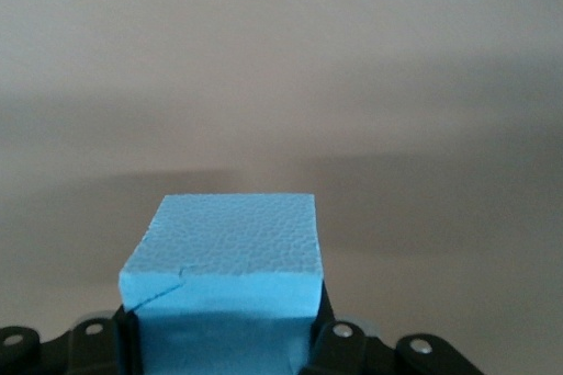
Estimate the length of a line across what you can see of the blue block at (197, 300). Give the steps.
Physical size ≈ 5.6 cm
Edge pixels: (123, 300), (319, 300)
Apparent size = 319 - 123 = 196 px
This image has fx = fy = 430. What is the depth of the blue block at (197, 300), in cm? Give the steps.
Distance from the camera = focal length × physical size / apparent size = 430 × 5.6 / 196 = 12.3 cm
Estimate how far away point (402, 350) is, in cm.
10.6
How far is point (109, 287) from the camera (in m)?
0.285
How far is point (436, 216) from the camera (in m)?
0.280
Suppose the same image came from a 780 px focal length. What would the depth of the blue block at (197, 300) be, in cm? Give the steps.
Distance from the camera = focal length × physical size / apparent size = 780 × 5.6 / 196 = 22.3 cm
